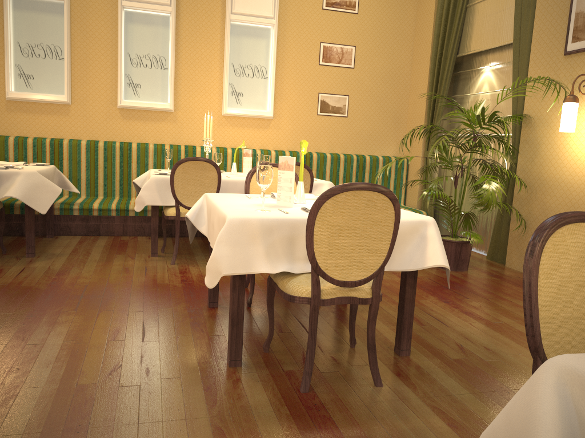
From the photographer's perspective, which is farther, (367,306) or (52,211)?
(52,211)

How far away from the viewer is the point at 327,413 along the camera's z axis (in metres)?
2.09

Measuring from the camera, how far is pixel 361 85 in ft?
22.7

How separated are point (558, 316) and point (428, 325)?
6.49 ft

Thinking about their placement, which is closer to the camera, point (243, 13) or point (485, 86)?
point (485, 86)

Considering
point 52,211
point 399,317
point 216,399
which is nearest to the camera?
point 216,399

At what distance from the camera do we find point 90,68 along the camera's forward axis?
19.6 feet

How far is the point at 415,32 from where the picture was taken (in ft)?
23.0

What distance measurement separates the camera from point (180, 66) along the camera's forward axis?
625 centimetres

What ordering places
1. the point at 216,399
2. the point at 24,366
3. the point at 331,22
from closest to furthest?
1. the point at 216,399
2. the point at 24,366
3. the point at 331,22

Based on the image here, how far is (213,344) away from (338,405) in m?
0.86

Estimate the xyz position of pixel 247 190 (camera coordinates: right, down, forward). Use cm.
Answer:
(-33, -21, 373)

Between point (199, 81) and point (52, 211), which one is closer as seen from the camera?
point (52, 211)

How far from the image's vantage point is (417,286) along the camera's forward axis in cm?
419

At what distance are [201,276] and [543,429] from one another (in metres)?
3.52

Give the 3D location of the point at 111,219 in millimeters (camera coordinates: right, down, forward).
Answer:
(-1972, 9, 5526)

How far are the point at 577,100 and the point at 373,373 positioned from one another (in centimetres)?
299

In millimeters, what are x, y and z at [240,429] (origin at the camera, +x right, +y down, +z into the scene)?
(-198, 808, 1944)

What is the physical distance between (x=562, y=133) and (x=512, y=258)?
1302 millimetres

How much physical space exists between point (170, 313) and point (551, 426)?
2714 millimetres

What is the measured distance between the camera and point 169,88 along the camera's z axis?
624 cm

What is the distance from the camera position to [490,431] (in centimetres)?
97

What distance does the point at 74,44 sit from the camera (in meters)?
5.90
